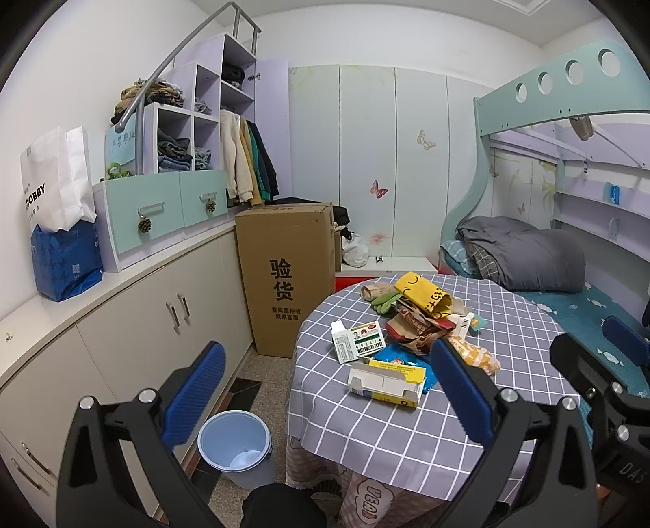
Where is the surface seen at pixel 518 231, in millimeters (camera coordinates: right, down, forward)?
(1298, -270, 1306)

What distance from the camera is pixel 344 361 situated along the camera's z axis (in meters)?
0.367

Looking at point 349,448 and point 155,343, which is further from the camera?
point 155,343

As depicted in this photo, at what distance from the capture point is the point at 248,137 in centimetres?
125.5

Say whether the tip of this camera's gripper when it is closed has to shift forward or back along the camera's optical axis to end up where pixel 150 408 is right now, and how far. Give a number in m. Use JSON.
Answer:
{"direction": "back", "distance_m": 0.074}

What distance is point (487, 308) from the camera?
48.6 cm

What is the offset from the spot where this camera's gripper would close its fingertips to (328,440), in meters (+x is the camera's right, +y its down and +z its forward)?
(0.003, 0.168, 0.121)

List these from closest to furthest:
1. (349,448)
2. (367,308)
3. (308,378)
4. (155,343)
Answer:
(349,448) → (308,378) → (367,308) → (155,343)

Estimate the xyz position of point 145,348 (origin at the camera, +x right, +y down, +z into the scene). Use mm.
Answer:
(-556, 237, 595)

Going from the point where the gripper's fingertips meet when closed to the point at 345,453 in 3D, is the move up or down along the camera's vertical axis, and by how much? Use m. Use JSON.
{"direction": "down", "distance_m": 0.177}

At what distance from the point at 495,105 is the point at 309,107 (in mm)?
1306

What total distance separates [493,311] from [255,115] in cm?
182.8

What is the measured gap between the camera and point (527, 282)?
1063mm

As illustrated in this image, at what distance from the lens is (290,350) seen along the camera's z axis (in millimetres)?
1382

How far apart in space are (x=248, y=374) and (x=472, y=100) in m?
2.433

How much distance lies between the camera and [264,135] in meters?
1.560

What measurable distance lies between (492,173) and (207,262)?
6.517ft

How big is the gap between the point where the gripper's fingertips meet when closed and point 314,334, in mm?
322

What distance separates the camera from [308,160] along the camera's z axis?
1.681m

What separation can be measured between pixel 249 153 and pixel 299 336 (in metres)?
1.201

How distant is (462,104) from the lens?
136.0cm

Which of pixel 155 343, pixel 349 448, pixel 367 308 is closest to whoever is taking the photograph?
pixel 349 448

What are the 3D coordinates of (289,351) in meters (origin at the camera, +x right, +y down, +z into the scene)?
(-0.216, 0.458, 1.384)

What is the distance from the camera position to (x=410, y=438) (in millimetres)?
230

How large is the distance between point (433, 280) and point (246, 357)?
3.817 feet

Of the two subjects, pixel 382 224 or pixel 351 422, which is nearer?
pixel 351 422
